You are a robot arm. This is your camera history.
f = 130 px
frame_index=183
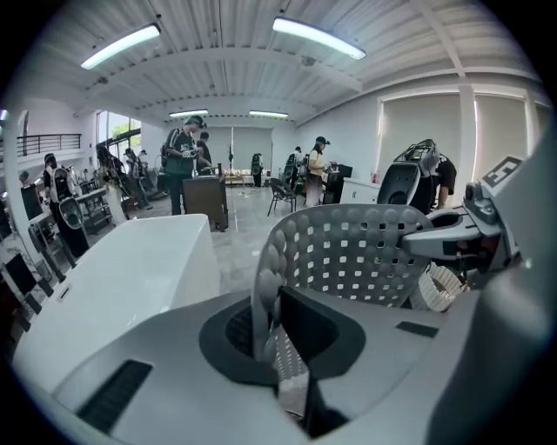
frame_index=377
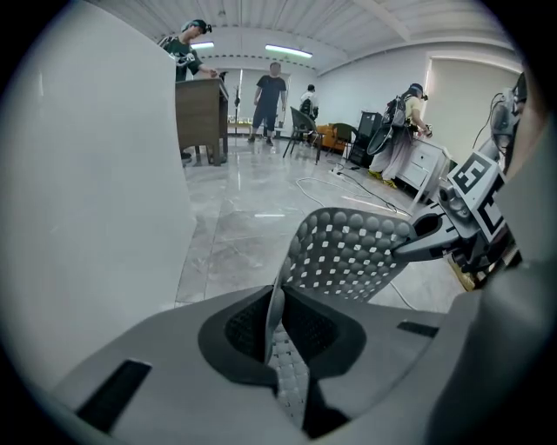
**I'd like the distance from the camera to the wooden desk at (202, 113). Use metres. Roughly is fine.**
0.8 m.

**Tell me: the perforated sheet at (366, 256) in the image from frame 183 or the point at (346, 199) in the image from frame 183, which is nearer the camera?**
The perforated sheet at (366, 256) in the image from frame 183.

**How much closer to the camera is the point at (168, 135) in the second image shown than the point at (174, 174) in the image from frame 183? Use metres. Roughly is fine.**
1.2 m.

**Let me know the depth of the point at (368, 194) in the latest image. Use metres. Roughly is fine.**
1.0 m.

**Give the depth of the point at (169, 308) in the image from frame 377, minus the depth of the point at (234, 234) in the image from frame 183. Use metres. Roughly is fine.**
-1.5 m.

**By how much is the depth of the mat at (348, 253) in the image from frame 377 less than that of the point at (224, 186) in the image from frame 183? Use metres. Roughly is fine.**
2.0 m.

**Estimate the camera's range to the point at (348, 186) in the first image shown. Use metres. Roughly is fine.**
2.3 m.

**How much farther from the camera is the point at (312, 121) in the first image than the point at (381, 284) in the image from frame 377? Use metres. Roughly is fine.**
3.4 m.

